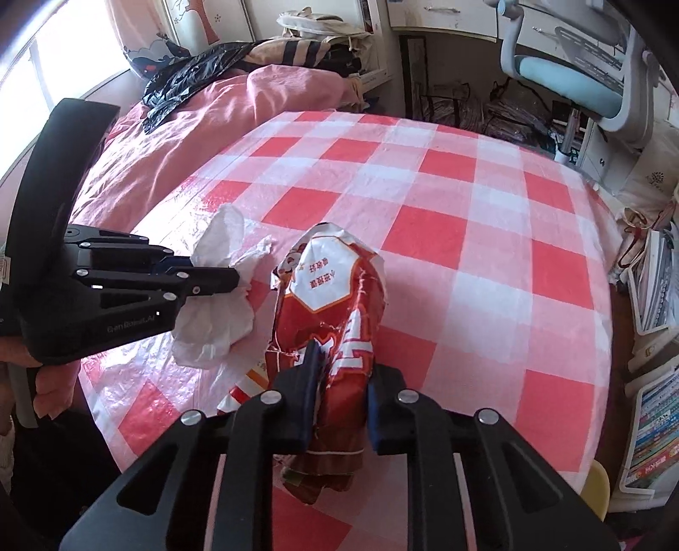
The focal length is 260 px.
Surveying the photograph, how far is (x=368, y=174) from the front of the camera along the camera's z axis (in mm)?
239

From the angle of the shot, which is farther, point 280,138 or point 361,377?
point 280,138

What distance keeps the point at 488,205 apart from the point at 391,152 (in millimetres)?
124

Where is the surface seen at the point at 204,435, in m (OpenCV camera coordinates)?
(-0.040, 0.045, 0.061)

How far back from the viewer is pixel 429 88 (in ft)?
3.37

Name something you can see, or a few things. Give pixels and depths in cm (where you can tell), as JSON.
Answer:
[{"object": "black plastic bag", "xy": [191, 71]}, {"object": "blue office chair", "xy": [570, 86]}, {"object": "tissue", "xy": [221, 318], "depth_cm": 15.4}, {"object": "torn red snack bag", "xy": [335, 288], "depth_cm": 11.8}]

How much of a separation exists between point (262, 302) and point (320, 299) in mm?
68

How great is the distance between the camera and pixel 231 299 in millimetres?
165

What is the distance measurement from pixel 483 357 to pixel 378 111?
107.8 cm

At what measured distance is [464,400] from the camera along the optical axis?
0.376ft

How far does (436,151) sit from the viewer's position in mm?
249

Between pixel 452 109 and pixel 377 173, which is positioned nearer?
pixel 377 173

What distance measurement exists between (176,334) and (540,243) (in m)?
0.27

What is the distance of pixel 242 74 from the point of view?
1.632ft

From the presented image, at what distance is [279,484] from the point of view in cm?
10.3

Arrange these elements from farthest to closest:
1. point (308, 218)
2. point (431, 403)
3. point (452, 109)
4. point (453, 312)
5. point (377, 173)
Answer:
point (452, 109), point (377, 173), point (308, 218), point (453, 312), point (431, 403)

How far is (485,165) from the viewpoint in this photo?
0.22 m

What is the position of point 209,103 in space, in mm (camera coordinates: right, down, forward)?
(-305, -429, 449)
